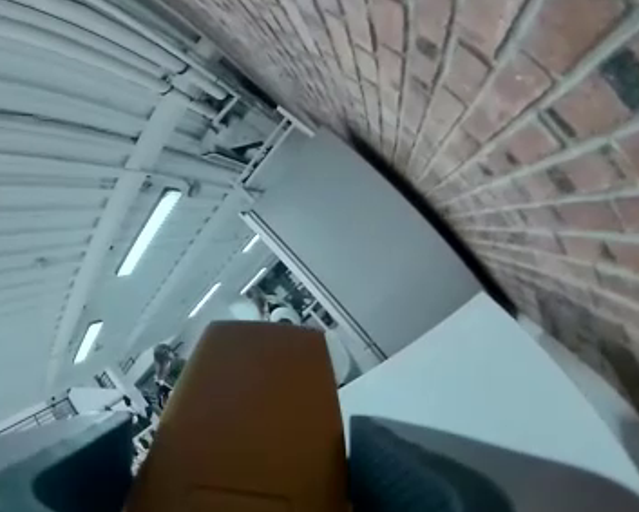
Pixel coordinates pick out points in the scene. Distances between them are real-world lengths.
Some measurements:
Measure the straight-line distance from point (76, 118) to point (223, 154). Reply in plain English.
The Euclidean distance from point (76, 118) to point (223, 154) measures 1427 mm.

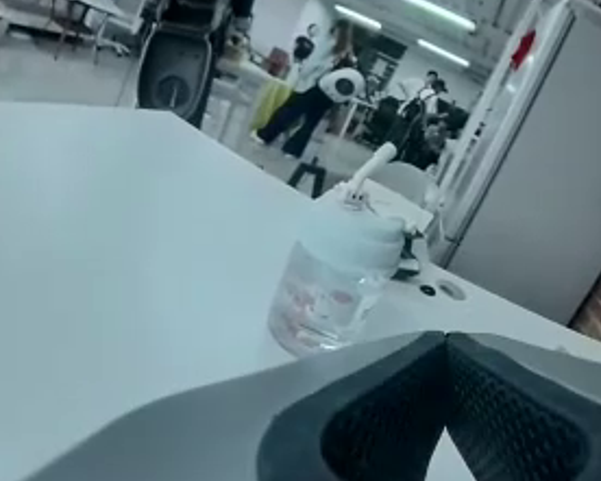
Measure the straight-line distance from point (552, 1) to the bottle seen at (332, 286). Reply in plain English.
The Euclidean distance from point (552, 1) to the bottle seen at (332, 286) measures 1769 mm.

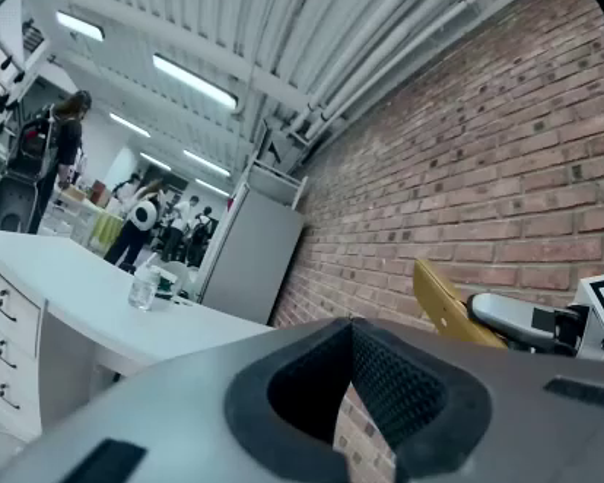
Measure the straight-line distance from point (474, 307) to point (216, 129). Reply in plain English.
The Euclidean distance from point (474, 307) to point (216, 129) measures 4612 mm.

